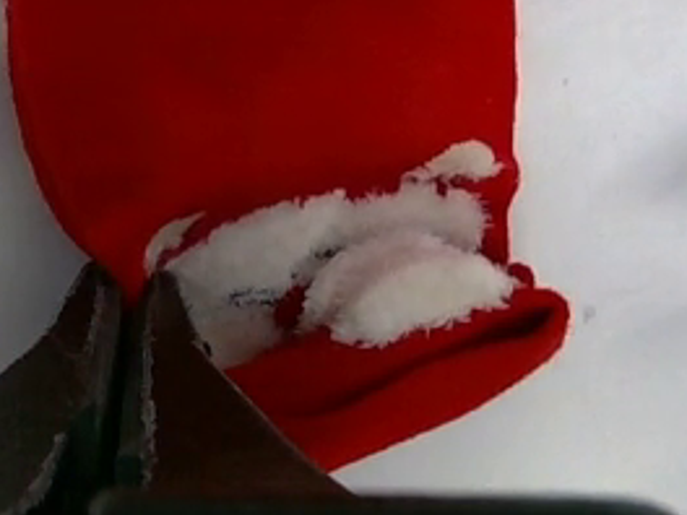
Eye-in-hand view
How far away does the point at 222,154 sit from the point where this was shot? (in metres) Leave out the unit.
0.143

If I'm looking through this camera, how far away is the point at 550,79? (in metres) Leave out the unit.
0.180

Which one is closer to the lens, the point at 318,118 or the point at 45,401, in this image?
point at 45,401

